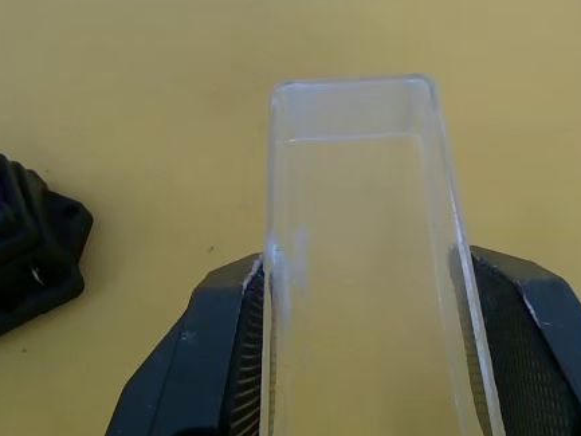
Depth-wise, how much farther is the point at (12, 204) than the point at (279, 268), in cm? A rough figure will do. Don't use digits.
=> Four centimetres.
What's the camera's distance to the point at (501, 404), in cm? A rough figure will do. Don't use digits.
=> Eight centimetres.
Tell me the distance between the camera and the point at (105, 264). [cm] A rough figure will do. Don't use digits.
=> Sixteen centimetres.
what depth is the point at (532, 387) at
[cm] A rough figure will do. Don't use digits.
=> Seven centimetres.
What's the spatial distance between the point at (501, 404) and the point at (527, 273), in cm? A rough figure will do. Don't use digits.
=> Two centimetres.
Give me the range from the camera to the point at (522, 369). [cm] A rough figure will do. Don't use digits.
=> Seven centimetres.
